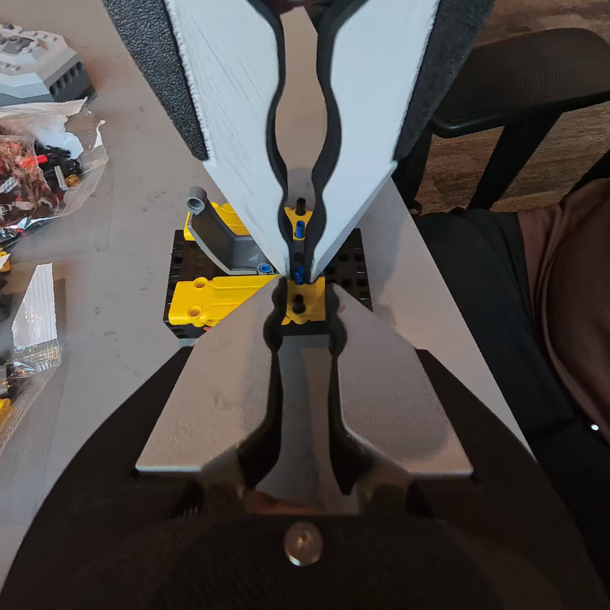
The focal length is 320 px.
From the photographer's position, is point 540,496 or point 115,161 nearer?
point 540,496

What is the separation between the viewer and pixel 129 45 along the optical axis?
0.082 metres

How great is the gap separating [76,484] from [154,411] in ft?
0.062

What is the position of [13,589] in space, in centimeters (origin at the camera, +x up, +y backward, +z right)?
(-4.2, -4.7, -4.3)

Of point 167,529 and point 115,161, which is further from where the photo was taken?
point 115,161

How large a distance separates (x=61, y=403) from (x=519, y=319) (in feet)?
1.138

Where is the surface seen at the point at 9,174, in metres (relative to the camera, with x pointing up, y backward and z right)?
(0.083, -0.214, -0.189)

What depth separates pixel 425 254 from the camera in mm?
214

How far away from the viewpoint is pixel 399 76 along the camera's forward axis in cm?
8.9

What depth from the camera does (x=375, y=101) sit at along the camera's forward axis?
0.304 feet

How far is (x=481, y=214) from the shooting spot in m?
0.359

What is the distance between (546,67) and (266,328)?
1.267 feet

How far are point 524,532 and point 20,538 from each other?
0.187 metres

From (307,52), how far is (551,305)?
12.82 inches

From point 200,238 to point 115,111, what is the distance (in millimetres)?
206

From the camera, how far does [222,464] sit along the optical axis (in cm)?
6.4

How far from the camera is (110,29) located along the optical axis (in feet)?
1.057

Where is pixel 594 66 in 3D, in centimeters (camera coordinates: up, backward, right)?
(22.8, -32.0, 27.9)

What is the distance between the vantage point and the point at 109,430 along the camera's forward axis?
0.071 m

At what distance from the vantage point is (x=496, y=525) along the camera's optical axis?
5.4 centimetres
